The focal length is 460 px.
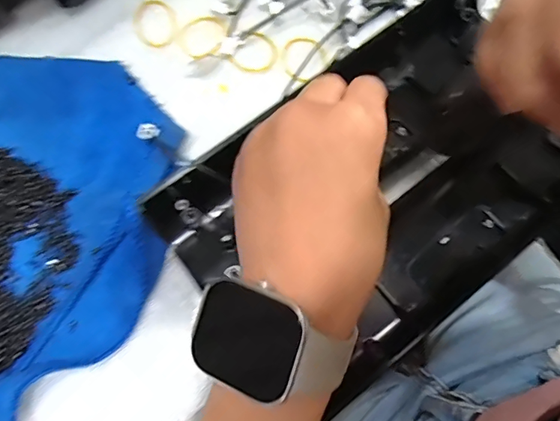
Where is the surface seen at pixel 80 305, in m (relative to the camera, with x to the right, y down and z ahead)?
(-0.110, 0.052, 0.248)

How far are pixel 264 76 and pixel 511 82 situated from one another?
0.177 m

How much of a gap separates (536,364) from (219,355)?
33.9 cm

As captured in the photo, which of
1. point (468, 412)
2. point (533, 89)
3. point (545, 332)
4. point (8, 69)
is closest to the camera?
point (533, 89)

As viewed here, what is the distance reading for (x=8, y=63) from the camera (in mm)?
268

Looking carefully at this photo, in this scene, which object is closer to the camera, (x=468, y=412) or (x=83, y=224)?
(x=83, y=224)

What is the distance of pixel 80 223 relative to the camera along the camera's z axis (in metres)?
0.257

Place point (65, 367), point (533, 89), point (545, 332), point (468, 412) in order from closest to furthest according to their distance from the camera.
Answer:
point (533, 89)
point (65, 367)
point (468, 412)
point (545, 332)

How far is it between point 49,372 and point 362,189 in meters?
0.190

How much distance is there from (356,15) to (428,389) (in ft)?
1.082

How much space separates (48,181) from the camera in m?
0.259

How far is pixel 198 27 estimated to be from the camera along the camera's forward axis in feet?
0.961

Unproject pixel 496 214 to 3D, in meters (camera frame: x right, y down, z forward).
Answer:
(0.129, 0.003, 0.271)

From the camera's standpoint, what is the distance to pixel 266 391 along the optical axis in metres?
0.163

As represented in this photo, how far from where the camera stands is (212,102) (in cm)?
28.5

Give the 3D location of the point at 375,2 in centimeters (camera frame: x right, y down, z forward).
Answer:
(6.2, -13.5, 29.9)

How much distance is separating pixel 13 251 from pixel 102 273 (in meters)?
0.051

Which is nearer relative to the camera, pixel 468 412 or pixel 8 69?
pixel 8 69

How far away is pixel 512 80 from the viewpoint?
0.449 ft

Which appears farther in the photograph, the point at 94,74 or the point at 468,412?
the point at 468,412

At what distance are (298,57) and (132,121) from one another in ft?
0.365

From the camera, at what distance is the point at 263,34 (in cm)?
29.5

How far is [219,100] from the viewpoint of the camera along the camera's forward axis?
0.936ft
